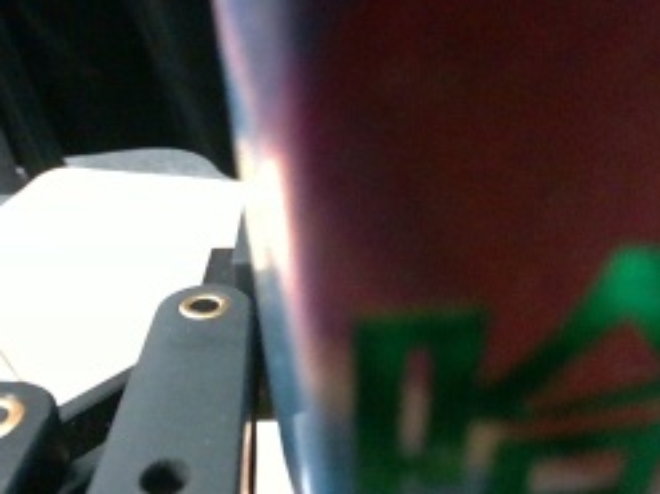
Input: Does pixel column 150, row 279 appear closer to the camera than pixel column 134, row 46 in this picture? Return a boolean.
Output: True
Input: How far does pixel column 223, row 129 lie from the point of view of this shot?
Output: 4.5 feet
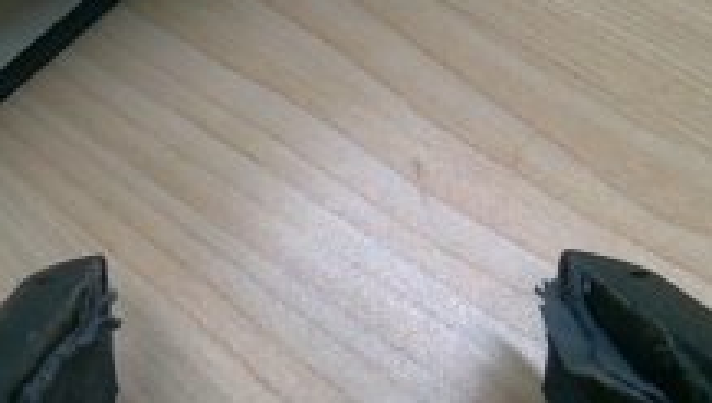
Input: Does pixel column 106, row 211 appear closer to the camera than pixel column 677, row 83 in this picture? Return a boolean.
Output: True
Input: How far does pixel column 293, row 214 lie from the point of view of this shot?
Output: 0.4 feet
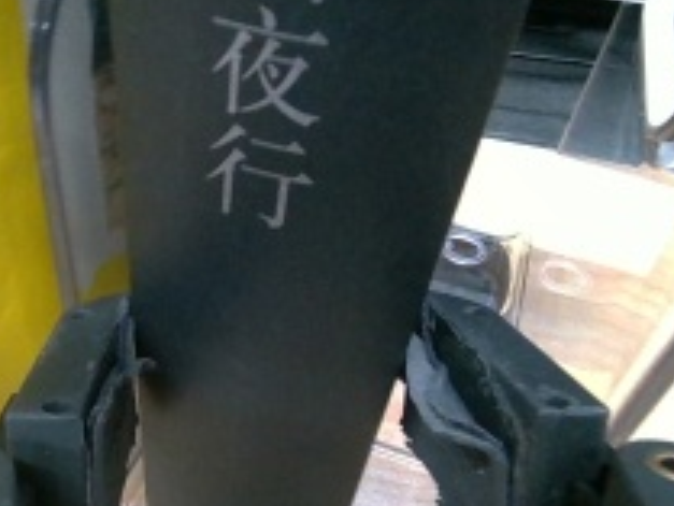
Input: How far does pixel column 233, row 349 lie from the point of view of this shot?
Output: 0.3 feet
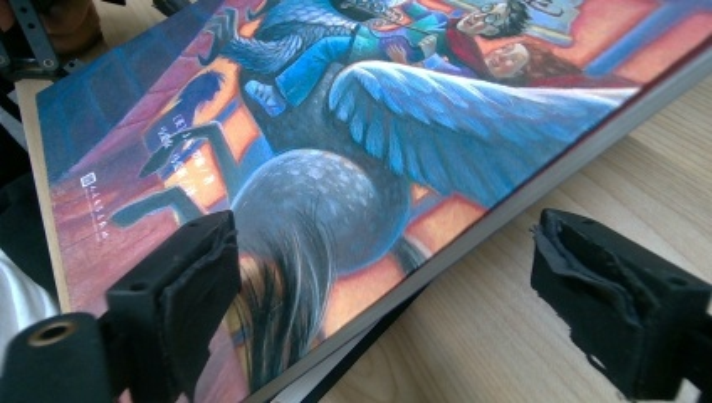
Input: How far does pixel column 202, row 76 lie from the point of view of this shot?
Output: 0.5 feet
